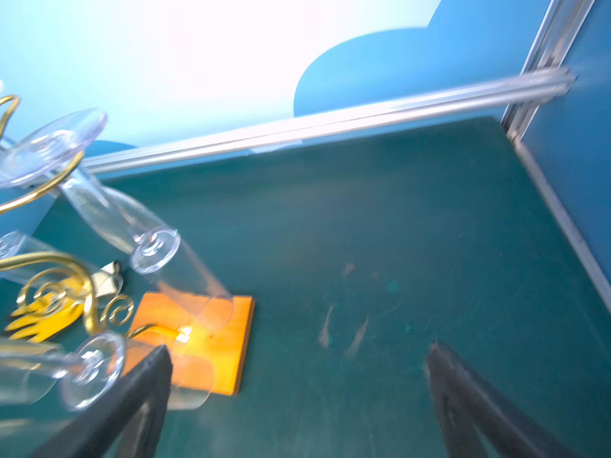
What is the distance between the camera and the surface at x=375, y=111?
Estimated at 48.1 centimetres.
Is it the case that the surface at x=580, y=327 lies farther from the camera than the surface at x=274, y=245? True or false?
false
What's the range from the camera to the surface at x=164, y=203?
The surface at x=164, y=203 sits about 60.3 centimetres away.
Is the surface at x=181, y=321 less than 80 centimetres away from where the picture was taken? True or false?
true
